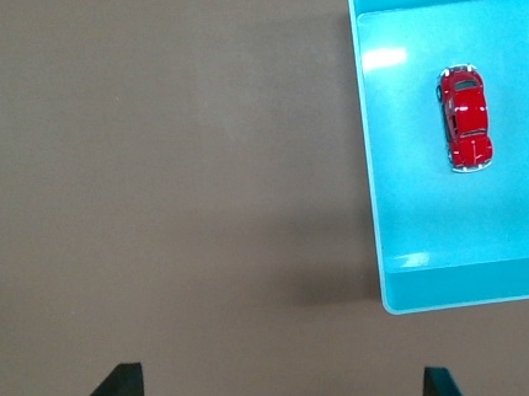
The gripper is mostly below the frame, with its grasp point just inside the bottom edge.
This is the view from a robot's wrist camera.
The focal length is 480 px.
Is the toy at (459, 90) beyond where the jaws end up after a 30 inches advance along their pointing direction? No
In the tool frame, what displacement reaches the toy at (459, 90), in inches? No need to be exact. Right 6 inches, up 6 inches, forward 14 inches
